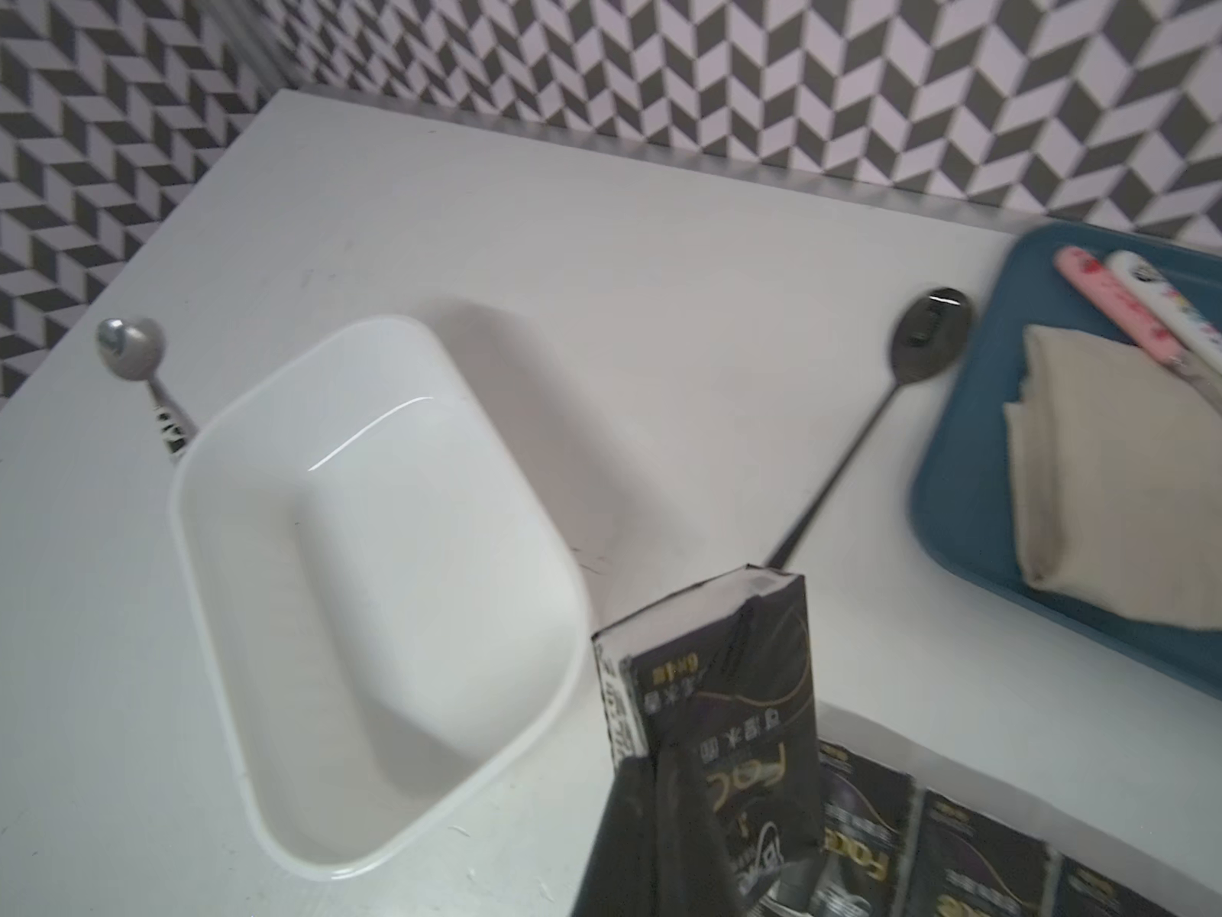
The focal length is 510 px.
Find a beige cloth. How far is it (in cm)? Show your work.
Location: (1146, 533)
Endpoints: (1149, 621), (1184, 382)
Span in pixels = √((1184 - 1149)² + (621 - 382)²) = 242 px
Actual span ≈ 12.0 cm
Depth = focal length × actual span / span in pixels = 510 × 12.0 / 242 = 25.3 cm
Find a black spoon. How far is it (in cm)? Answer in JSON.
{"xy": [932, 332], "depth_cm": 28.8}
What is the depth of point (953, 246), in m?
0.33
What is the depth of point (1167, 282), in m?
0.29
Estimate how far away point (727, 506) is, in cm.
28.9
